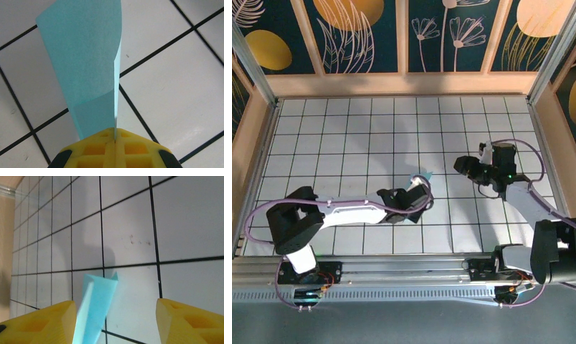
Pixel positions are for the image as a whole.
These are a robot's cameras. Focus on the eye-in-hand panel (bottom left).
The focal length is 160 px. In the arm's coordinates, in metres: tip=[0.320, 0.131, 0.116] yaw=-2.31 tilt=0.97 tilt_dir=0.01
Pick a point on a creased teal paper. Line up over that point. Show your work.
Creased teal paper: at (96, 305)
Spot straight below the gripper: (186, 293)
Gap right in the picture ≈ -0.141 m
Gap up in the picture ≈ -0.025 m
Picture right, in the arm's axes = (cos(yaw), sin(yaw)) = (cos(-2.31), sin(-2.31)) = (-0.674, -0.739)
Picture up, in the arm's axes = (-sin(yaw), cos(yaw)) = (0.739, -0.674)
Move = gap right × picture right + gap up × picture up = -0.141 × (-0.674, -0.739) + (-0.025) × (0.739, -0.674) = (0.077, 0.121) m
New position = tip + move = (0.320, 0.131) + (0.077, 0.121) = (0.397, 0.252) m
Length of the move = √(0.077² + 0.121²) = 0.143 m
Lined up already (within 0.02 m)? 0.143 ≥ 0.02, so no
